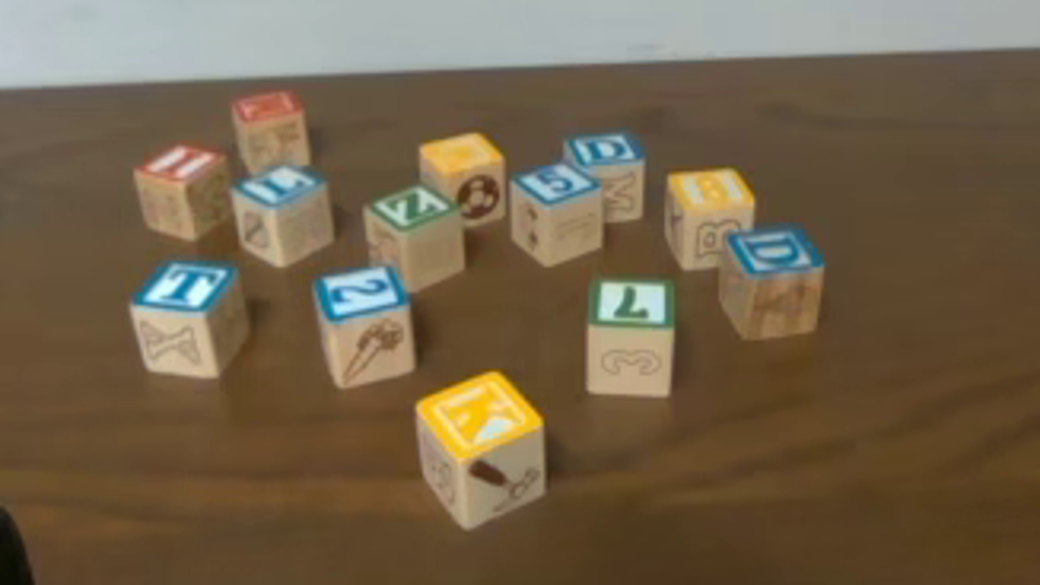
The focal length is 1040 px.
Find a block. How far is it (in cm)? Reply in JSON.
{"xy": [475, 421], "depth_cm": 30.8}
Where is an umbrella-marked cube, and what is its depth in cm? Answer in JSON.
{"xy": [774, 271], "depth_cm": 37.8}
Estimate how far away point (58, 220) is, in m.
0.473
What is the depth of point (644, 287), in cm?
36.9
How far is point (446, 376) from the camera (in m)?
0.374
